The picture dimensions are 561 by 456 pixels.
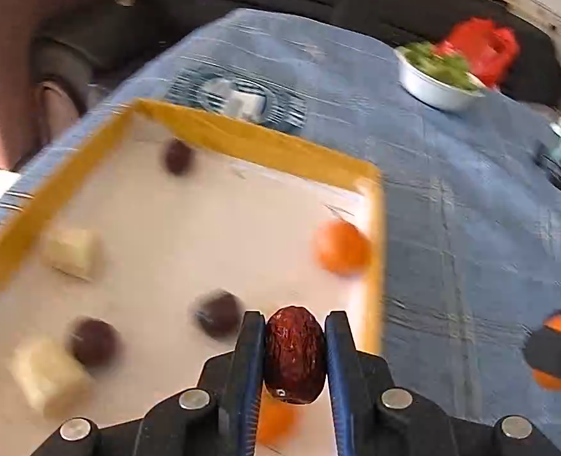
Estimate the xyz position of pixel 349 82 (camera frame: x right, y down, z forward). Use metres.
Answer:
(0.098, -0.211, 0.535)

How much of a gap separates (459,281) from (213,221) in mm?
212

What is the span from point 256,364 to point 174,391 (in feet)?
0.426

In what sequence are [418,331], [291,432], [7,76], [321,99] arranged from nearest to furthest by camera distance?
[291,432] → [418,331] → [321,99] → [7,76]

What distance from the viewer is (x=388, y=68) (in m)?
0.623

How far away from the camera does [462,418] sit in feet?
0.730

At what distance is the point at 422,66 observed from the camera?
547mm

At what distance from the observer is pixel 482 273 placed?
32.4cm

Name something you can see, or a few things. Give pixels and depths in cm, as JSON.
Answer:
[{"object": "wrinkled red date", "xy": [293, 355], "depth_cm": 10.7}, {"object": "yellow-rimmed tray", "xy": [146, 113], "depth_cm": 33.2}]

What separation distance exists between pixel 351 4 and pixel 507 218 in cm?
125.8

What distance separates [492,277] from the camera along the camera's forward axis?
323 mm

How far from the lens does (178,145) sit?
1.038ft

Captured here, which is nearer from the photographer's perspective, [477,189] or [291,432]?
[291,432]

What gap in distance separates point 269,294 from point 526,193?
1.160 ft

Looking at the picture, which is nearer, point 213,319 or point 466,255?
point 213,319

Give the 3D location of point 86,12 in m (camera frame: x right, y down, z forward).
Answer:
(-0.734, -0.797, 1.178)

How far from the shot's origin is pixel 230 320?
0.224 metres

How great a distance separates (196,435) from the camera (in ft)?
0.240
